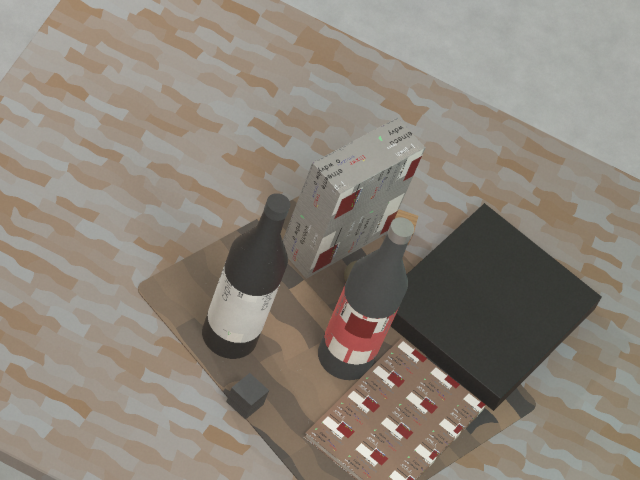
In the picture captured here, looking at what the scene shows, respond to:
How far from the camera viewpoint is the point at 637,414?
3.318m

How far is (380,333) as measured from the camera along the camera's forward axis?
315.5 cm

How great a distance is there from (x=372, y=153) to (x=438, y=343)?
0.275 metres

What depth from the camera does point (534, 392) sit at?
3299 millimetres

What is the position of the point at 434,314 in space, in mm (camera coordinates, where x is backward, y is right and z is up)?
(-3290, 156, -102)

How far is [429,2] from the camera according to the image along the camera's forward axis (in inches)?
184.73

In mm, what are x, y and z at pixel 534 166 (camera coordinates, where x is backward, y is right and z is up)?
(-3537, 314, 108)

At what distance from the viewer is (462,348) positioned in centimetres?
326.8

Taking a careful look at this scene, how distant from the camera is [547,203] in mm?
3501

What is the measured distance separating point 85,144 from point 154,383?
39.6cm

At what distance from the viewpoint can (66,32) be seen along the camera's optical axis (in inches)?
136.88

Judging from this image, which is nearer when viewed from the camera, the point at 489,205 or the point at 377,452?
the point at 377,452

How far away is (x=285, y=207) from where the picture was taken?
299.5cm

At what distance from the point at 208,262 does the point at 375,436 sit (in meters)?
0.341

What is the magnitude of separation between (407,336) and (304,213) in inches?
8.75

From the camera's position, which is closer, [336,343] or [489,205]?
[336,343]
